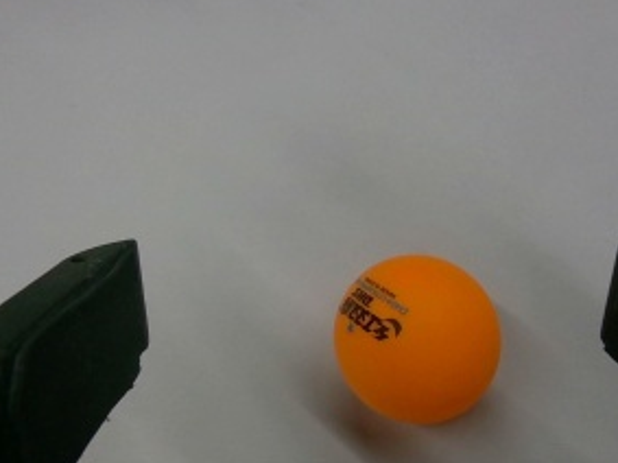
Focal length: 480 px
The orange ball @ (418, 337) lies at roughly 9.7 centimetres from the camera.
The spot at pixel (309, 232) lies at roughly 15.4 centimetres from the camera.
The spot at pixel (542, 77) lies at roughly 17.7 centimetres from the camera.
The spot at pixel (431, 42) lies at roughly 19.1 centimetres from the camera.
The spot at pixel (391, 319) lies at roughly 9.9 centimetres from the camera.
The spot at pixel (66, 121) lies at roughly 18.7 centimetres from the camera.
